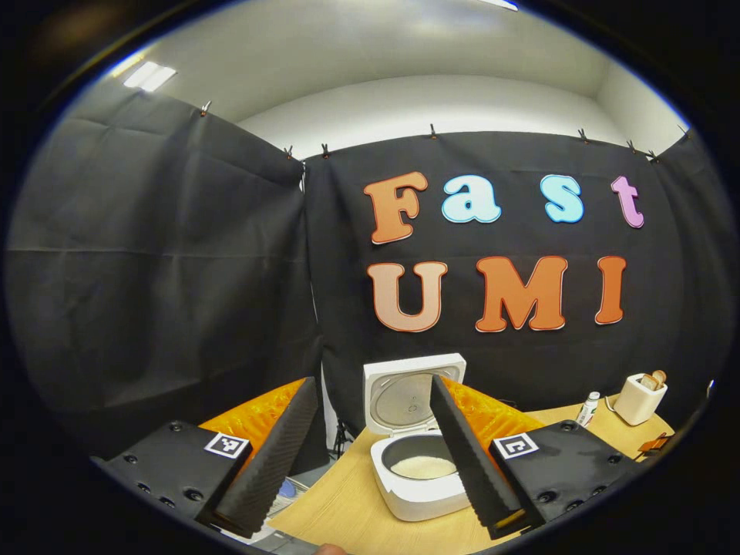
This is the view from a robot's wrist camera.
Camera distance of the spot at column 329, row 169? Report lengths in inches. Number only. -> 45.3
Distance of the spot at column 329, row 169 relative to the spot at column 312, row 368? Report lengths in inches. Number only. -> 43.8
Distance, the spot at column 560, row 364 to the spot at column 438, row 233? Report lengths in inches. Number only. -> 31.2
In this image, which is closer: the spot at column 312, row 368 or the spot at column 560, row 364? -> spot at column 560, row 364
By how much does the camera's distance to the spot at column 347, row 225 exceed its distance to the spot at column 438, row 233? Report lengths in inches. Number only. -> 7.4
